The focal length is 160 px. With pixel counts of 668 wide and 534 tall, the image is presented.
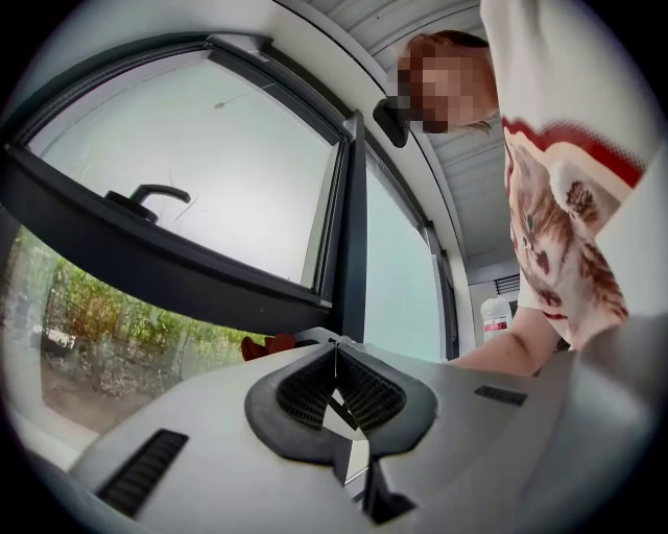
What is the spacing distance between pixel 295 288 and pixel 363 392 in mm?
207

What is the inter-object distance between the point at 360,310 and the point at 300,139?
57.9cm

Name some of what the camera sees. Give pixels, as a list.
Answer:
- cloth (266, 345)
- white bottle (496, 314)

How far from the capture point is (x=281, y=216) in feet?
1.137

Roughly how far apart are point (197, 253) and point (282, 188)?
0.271m

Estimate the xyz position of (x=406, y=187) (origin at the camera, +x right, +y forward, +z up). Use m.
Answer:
(0.769, 1.494, 0.830)

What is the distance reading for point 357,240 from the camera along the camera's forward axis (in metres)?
0.371

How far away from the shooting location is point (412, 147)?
1.152 m

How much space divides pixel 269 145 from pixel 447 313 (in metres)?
1.828

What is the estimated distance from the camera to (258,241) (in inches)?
11.54

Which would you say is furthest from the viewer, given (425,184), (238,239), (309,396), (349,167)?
(425,184)

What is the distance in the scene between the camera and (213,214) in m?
0.237

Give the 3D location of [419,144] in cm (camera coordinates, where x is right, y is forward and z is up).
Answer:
(78.0, 113.8, 111.2)

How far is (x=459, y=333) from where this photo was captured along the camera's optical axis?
179.4cm

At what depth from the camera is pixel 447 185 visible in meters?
1.438

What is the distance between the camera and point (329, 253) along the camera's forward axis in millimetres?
347

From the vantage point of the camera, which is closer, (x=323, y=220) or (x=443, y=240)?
(x=323, y=220)

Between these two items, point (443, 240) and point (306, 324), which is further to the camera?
point (443, 240)
